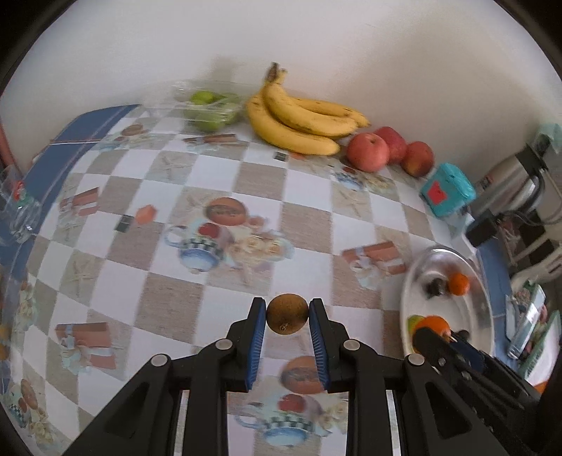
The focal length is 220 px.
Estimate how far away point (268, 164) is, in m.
0.295
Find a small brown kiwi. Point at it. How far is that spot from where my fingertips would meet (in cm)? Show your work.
Where the fingertips would meet: pixel (284, 303), depth: about 13.1 cm
Small brown kiwi: pixel (287, 318), depth: about 11.9 cm
Forward = object depth - fingertip depth = 11.9 - 13.1 = -1.2 cm
Right of the fingertips: about 0.2 cm
Down from the fingertips: about 0.6 cm
Total distance = sqrt(forward^2 + right^2 + down^2) = sqrt((-1.2)^2 + 0.2^2 + 0.6^2) = 1.4 cm
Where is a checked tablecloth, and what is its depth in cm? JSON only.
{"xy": [218, 175], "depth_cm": 26.9}
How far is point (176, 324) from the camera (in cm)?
17.8
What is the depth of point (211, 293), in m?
0.201
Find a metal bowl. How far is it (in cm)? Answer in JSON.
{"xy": [415, 270], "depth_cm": 22.7}
